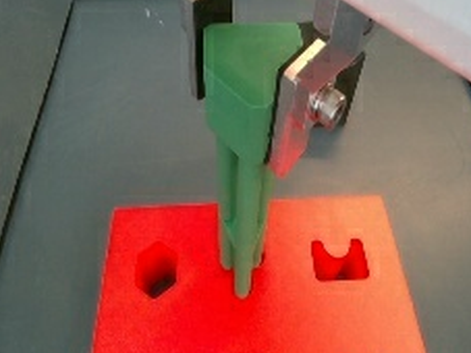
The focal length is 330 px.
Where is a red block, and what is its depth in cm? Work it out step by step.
Pixel: (335, 343)
Opposite edges: (98, 320), (416, 320)
Size in the image = 416 - 98 = 318 px
Physical size ≈ 22.6 cm
Distance = focal length · physical size / size in the image = 330 · 22.6 / 318 = 23.5 cm
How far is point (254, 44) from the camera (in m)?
0.13
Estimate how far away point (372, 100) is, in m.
0.40
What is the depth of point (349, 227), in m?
0.26
